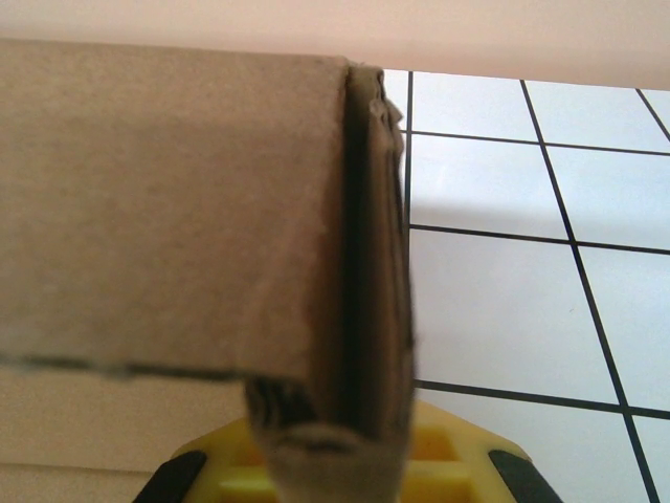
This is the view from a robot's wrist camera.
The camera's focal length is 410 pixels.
closer one (the point at <275, 19>, the point at <559, 311>): the point at <559, 311>
the point at <551, 347>/the point at <642, 40> farther from lens: the point at <642, 40>
distance camera to the point at <444, 35>: 36.4 centimeters
distance from the point at <44, 22> to the point at <559, 311>: 50.9 centimeters
